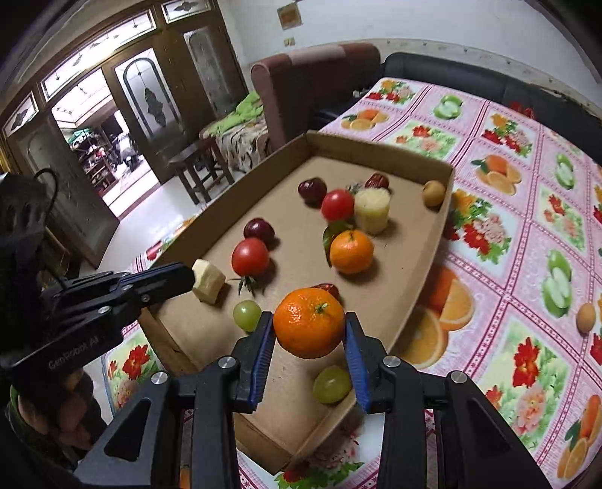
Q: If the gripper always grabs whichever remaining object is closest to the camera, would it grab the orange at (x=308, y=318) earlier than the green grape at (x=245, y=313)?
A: yes
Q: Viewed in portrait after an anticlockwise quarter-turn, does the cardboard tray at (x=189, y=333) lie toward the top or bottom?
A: bottom
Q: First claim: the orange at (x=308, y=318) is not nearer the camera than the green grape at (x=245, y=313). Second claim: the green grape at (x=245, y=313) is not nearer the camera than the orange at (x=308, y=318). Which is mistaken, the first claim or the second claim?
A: the first claim
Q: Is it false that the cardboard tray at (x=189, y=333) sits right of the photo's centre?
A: yes
